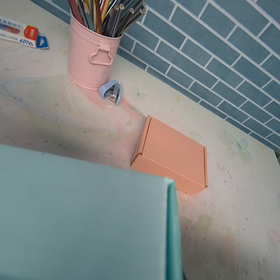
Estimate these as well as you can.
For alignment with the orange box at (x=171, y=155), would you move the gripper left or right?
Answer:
right
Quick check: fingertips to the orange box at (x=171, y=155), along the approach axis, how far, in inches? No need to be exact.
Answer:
8in
